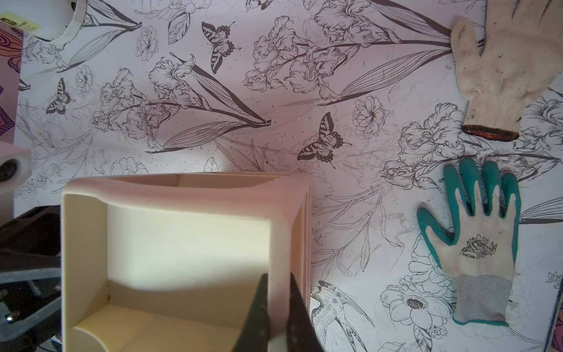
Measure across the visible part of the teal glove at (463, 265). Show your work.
Real size ≈ 22.8 cm
Edge pixels: (459, 323), (472, 160)
Size in the image = sqrt((472 - 459)^2 + (323 - 160)^2) = 164 px
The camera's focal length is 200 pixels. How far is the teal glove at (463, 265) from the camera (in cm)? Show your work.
Distance = focal length * real size / size in the image = 200 * 22.8 / 164 = 27.8 cm
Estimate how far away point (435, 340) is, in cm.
31.5
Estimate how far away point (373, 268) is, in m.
0.331
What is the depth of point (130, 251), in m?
0.128
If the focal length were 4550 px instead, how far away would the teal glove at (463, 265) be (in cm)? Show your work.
Distance = focal length * real size / size in the image = 4550 * 22.8 / 164 = 632.6 cm
